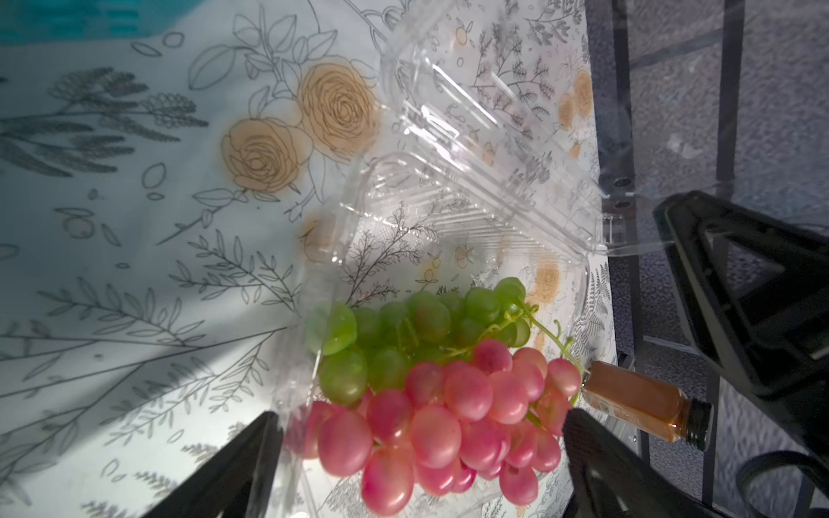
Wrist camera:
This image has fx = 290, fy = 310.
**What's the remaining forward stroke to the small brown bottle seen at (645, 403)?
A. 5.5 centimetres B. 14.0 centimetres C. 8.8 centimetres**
B

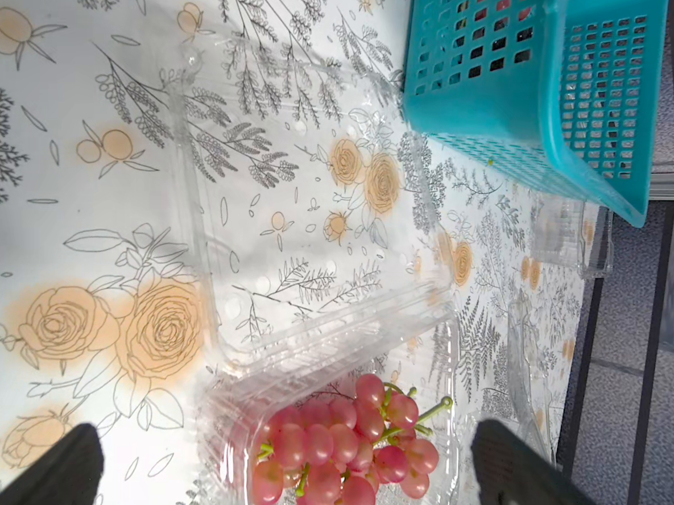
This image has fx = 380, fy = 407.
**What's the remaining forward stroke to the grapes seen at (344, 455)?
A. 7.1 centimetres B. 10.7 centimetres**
A

